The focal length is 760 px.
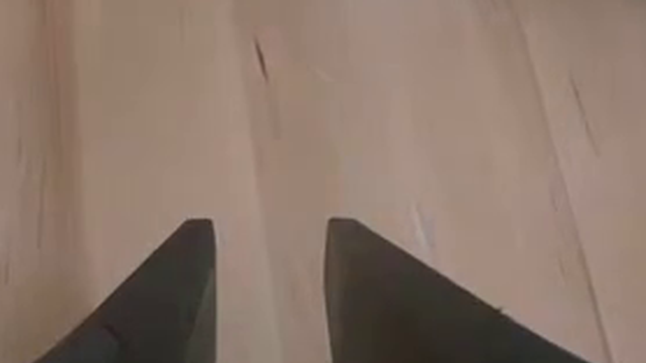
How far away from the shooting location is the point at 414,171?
0.190 metres

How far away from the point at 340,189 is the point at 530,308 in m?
0.056

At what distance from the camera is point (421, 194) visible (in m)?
0.189

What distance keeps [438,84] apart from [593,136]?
5.1cm

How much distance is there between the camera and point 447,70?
204mm

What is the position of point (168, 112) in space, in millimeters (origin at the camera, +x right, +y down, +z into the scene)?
(-34, -15, 163)

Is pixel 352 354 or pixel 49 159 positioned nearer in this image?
pixel 352 354

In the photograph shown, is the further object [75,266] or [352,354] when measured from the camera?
[75,266]

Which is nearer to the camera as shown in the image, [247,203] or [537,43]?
[247,203]

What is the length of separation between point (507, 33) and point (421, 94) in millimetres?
39

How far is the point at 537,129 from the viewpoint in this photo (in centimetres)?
21.3

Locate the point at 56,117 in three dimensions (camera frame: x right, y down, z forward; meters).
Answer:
(-0.056, -0.013, 0.151)

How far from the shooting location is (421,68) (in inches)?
7.89

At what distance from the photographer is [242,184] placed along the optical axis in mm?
167

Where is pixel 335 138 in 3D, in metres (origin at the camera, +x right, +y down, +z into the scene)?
(0.002, -0.010, 0.182)

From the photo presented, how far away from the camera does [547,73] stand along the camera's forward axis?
8.70 inches

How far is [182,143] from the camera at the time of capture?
163mm

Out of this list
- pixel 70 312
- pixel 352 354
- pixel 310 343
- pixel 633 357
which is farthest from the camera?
pixel 633 357

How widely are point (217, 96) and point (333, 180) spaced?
3.3 cm

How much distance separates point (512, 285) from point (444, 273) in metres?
0.019

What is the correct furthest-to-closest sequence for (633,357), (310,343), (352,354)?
(633,357) → (310,343) → (352,354)

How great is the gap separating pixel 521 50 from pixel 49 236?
14.1 cm

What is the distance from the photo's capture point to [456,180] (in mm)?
195
